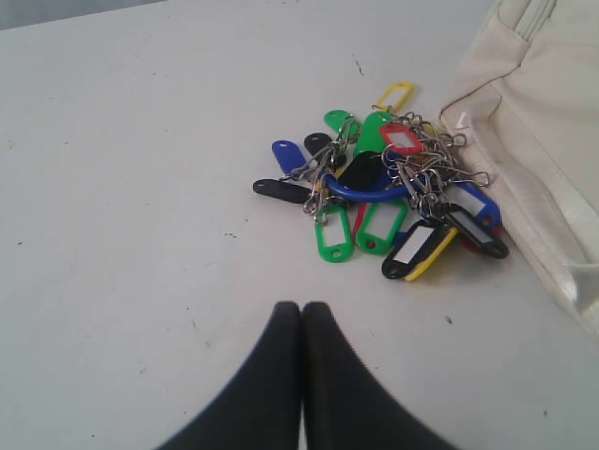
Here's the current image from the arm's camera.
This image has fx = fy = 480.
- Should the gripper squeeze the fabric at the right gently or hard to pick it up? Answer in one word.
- Gently
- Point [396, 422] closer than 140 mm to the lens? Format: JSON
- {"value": true}
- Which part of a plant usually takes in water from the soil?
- The roots
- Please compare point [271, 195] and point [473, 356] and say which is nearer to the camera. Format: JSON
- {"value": "point [473, 356]"}
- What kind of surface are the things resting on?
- A pale, scuffed flat surface
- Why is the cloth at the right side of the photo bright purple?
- The cloth isn't purple; it is a cream or beige colour.
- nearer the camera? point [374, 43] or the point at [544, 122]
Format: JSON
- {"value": "point at [544, 122]"}
